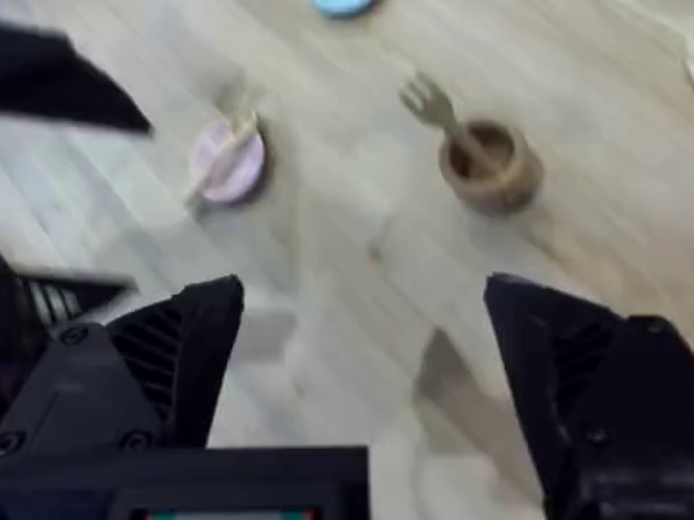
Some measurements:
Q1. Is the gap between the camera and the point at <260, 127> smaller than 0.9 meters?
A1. yes

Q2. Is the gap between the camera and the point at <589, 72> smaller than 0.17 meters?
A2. no

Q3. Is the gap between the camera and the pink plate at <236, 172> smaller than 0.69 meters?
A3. yes

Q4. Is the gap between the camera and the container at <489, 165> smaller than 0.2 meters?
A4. no

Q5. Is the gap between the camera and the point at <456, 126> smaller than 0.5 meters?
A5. yes

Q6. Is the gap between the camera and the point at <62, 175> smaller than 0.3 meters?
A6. no

